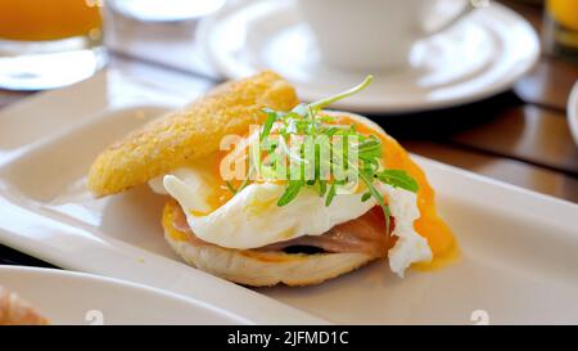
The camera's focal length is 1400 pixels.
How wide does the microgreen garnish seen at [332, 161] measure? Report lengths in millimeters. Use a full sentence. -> Edge to edge, the microgreen garnish seen at [332, 161] spans 66 mm.
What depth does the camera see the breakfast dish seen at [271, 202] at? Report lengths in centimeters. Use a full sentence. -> The z-distance from the camera to the breakfast dish seen at [271, 202] is 54.5 cm.
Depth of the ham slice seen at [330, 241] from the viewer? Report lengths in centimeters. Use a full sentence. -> The ham slice seen at [330, 241] is at a depth of 55.9 cm.
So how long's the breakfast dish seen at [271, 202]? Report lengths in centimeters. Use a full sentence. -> The real-world length of the breakfast dish seen at [271, 202] comes to approximately 14.1 cm.
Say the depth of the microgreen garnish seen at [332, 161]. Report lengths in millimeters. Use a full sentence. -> Looking through the camera, the microgreen garnish seen at [332, 161] is about 551 mm away.
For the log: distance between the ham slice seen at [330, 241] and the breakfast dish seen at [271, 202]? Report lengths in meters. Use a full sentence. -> Measured in 3D, the distance from the ham slice seen at [330, 241] to the breakfast dish seen at [271, 202] is 0.031 m.
